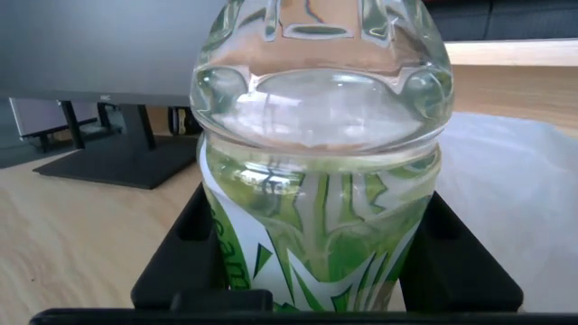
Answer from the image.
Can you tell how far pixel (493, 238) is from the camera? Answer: 0.186 m
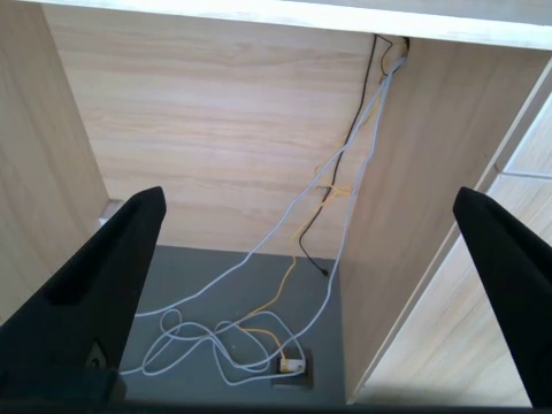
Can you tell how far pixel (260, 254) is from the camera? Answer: 1.255 m
